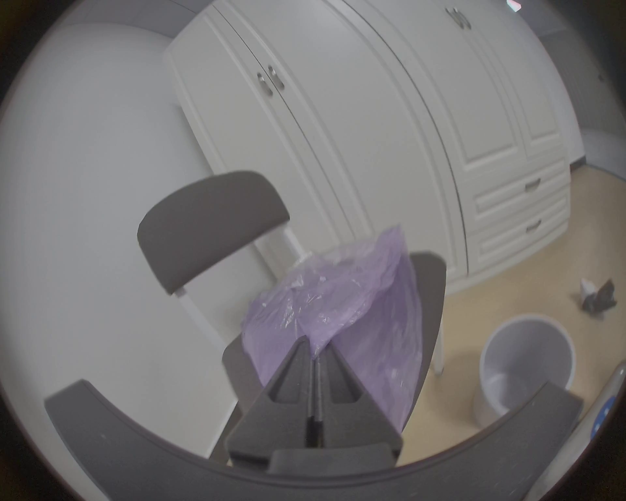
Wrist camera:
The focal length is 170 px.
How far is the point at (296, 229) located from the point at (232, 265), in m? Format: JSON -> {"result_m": 0.411}
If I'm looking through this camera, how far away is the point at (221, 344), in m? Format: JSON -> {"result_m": 0.333}
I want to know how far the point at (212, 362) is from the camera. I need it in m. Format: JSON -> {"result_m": 0.534}
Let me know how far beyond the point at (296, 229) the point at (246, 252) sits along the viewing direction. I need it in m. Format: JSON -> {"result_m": 0.257}
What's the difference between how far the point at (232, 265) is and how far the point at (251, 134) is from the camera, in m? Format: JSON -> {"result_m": 0.291}
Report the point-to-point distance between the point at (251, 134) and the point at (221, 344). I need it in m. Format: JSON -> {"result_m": 0.662}
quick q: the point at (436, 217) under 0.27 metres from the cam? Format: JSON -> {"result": false}
